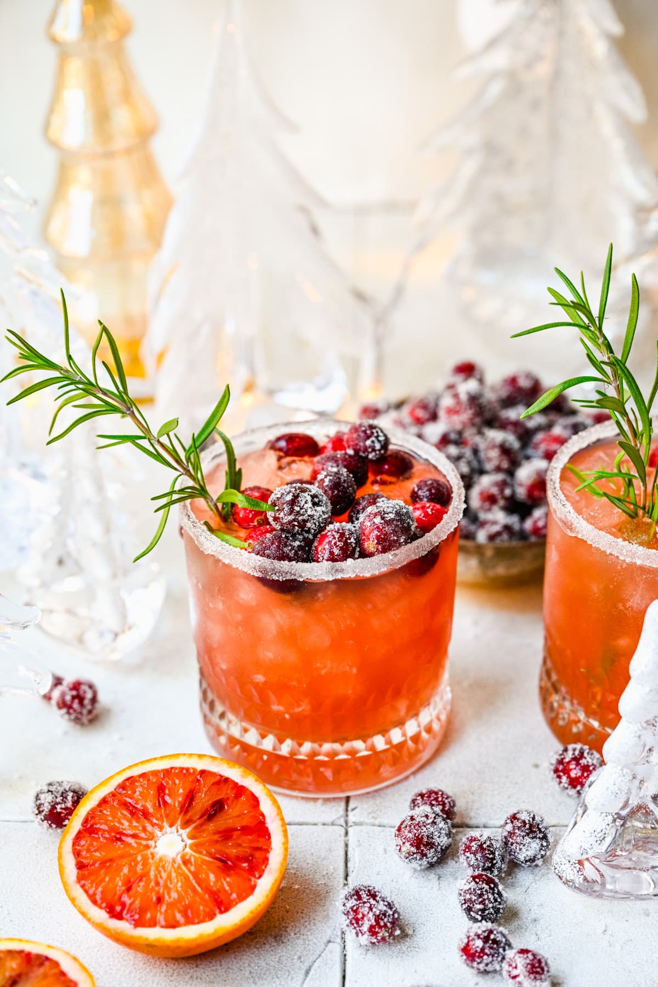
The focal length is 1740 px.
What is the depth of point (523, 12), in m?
0.705
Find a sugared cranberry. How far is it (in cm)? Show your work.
Position in the image: (370, 915)
Endpoints: (347, 890), (392, 937)
Apparent size = √((392 − 347)² + (937 − 890)²) = 65 px
Physical size ≈ 1.8 cm
Distance from the camera = focal length × physical size ÷ apparent size = 1740 × 1.8 ÷ 65 = 48.2 cm
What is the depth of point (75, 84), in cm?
70.5
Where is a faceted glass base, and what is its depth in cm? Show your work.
Position in the image: (329, 756)
Endpoints: (218, 750), (435, 750)
Apparent size = 435 − 218 = 217 px
Physical size ≈ 6.8 cm
Distance from the camera = focal length × physical size ÷ apparent size = 1740 × 6.8 ÷ 217 = 54.5 cm
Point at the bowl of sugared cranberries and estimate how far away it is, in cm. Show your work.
Position in the image: (492, 463)
Endpoints: (463, 360), (524, 579)
Apparent size = √((524 − 463)² + (579 − 360)²) = 227 px
Physical size ≈ 8.0 cm
Distance from the camera = focal length × physical size ÷ apparent size = 1740 × 8.0 ÷ 227 = 61.3 cm
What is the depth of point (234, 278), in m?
0.701
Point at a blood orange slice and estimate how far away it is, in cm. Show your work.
Position in the image: (176, 855)
Endpoints: (63, 880), (284, 827)
Apparent size = √((284 − 63)² + (880 − 827)²) = 227 px
Physical size ≈ 6.4 cm
Distance from the camera = focal length × physical size ÷ apparent size = 1740 × 6.4 ÷ 227 = 49.1 cm
